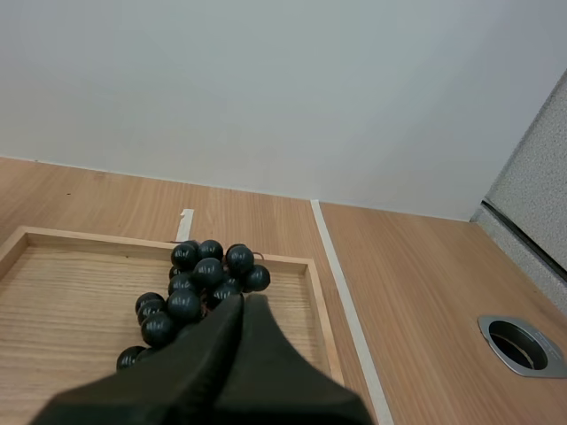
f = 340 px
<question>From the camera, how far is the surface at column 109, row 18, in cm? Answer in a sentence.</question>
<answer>The range from the camera to the surface at column 109, row 18 is 33.4 cm.</answer>
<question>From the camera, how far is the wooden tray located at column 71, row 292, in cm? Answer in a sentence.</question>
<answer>The range from the camera to the wooden tray located at column 71, row 292 is 26.5 cm.</answer>
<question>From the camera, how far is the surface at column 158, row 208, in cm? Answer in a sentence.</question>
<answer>The range from the camera to the surface at column 158, row 208 is 39.1 cm.</answer>
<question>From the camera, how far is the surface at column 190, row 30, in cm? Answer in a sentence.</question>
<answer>The range from the camera to the surface at column 190, row 30 is 34.7 cm.</answer>
